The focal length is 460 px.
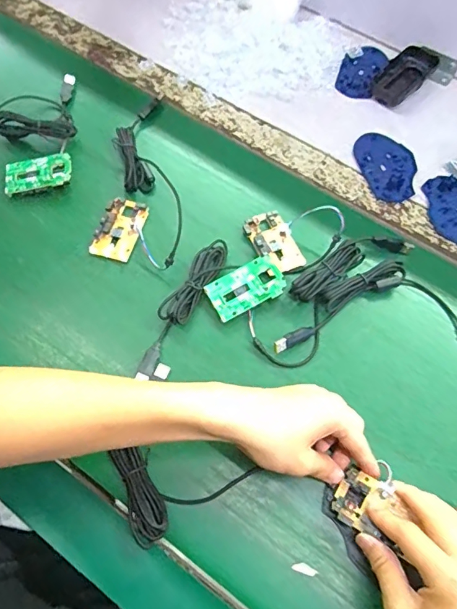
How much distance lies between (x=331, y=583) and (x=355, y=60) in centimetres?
67.2

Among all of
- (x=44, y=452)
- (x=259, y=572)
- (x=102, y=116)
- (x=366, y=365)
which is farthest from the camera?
(x=102, y=116)

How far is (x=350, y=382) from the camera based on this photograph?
18.05 inches

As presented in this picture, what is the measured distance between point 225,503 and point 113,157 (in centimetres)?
41.6

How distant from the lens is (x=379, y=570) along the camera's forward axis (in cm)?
35.5

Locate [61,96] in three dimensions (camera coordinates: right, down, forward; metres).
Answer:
(-0.223, -0.278, 0.612)

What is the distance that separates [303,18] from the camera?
706 mm

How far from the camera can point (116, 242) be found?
20.19 inches

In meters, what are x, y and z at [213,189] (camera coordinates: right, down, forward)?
(-0.018, -0.141, 0.558)

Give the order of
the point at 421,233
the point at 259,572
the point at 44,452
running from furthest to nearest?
1. the point at 421,233
2. the point at 259,572
3. the point at 44,452

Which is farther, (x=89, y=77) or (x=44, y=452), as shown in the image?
(x=89, y=77)

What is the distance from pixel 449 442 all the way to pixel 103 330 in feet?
1.169

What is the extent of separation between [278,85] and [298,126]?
0.075 metres

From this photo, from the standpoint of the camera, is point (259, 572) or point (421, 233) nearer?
point (259, 572)

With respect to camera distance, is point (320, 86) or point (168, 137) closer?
point (168, 137)

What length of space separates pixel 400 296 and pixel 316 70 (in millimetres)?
368

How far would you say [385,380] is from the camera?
1.510 feet

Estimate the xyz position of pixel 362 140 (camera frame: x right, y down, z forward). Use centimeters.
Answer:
(17.6, -21.6, 60.1)

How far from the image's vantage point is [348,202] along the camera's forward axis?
21.69 inches

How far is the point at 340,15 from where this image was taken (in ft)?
2.332

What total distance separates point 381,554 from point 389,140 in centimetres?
48.9

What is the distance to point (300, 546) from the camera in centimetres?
38.7

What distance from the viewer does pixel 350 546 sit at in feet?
1.284
